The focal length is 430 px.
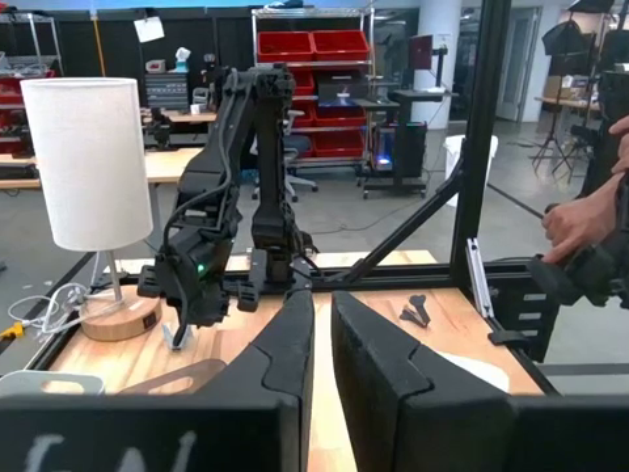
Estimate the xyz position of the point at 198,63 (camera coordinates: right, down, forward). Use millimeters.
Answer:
(-1132, -1676, 4056)

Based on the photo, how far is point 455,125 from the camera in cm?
466.9

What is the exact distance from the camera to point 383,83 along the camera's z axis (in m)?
4.467

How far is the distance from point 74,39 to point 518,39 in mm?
4859

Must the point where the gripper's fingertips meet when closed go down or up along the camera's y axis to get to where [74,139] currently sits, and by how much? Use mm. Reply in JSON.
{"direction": "up", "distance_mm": 154}

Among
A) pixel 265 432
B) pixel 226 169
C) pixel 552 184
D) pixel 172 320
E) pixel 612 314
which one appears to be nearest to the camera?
pixel 265 432

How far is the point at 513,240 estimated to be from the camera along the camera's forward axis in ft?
10.272

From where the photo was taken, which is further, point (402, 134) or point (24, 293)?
point (402, 134)

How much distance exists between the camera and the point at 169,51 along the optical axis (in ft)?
13.077

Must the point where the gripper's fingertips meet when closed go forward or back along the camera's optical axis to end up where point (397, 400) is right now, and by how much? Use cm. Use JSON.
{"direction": "back", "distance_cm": 4.8}

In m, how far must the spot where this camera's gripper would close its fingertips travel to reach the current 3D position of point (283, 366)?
0.043

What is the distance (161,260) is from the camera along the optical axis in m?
0.511

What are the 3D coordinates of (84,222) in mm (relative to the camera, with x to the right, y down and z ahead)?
(-346, -21, 612)

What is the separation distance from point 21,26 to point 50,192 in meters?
4.175

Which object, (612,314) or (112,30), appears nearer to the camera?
(612,314)

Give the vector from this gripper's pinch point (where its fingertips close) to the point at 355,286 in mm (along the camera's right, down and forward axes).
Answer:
(77, 79, 734)

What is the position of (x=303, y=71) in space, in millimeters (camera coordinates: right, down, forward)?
(-121, -1663, 4298)

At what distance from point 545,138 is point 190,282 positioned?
17.813ft

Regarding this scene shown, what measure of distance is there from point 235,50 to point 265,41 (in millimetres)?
310

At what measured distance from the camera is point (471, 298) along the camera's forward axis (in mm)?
832

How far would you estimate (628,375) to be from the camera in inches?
76.13

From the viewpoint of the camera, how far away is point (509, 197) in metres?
3.920

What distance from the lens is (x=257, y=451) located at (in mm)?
34

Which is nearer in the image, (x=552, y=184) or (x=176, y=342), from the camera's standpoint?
(x=176, y=342)

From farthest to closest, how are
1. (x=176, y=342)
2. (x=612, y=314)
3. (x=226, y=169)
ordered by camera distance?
(x=612, y=314) > (x=176, y=342) > (x=226, y=169)

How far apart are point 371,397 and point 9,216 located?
457.6cm

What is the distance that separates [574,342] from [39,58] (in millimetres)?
4520
